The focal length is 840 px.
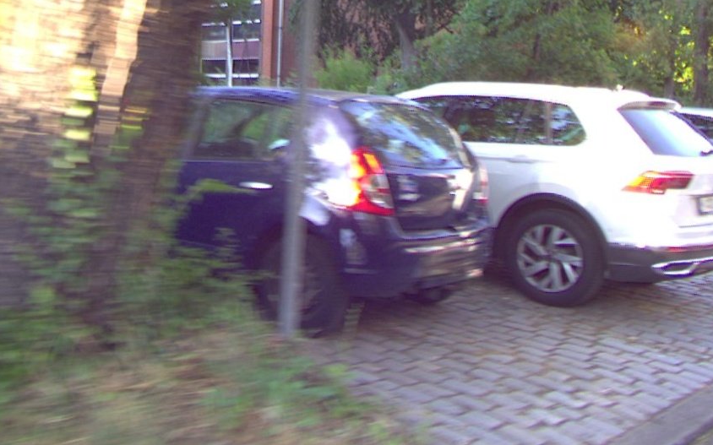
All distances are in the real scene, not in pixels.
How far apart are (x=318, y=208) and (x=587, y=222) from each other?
8.03ft

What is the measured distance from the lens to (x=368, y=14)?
34632mm

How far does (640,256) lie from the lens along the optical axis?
21.5 ft

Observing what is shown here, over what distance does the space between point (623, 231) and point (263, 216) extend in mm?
2708

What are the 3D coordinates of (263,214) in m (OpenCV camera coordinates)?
(-0.59, -0.04, 5.36)

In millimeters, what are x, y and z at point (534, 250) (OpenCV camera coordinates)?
(1333, 185, 7032)

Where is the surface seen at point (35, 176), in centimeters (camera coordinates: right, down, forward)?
(-117, -15, 293)

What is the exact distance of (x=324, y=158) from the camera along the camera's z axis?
17.2ft

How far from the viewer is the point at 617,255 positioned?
661 cm

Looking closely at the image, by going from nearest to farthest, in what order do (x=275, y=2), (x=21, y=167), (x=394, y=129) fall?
(x=21, y=167)
(x=394, y=129)
(x=275, y=2)

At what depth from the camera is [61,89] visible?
116 inches

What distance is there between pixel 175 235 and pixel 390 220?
1666 millimetres

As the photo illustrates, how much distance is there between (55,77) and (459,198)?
10.5ft

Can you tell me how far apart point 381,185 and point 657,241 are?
2439 millimetres

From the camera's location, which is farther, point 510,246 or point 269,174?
point 510,246

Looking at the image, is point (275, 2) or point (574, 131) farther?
point (275, 2)

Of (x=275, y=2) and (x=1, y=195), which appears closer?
(x=1, y=195)

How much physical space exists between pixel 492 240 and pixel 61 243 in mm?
3373

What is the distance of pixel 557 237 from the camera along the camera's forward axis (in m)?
6.88

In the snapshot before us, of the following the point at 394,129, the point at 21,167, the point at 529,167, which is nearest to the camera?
the point at 21,167

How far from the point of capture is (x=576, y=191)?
265 inches

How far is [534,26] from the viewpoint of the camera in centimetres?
1503

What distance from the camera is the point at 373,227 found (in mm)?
5032
